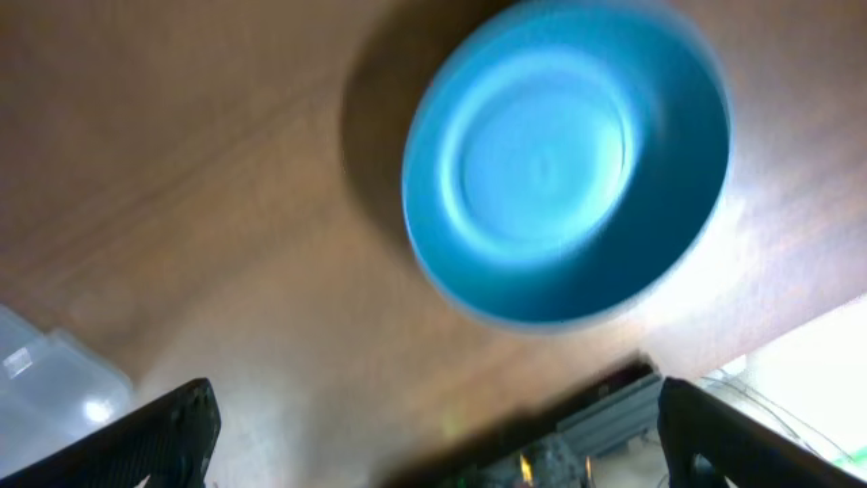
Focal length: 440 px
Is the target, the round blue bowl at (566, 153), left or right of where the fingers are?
Right.

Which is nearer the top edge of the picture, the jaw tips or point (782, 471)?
The jaw tips.

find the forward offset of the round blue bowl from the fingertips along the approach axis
Approx. 0.227 metres.

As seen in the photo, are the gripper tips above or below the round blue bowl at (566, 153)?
Below.

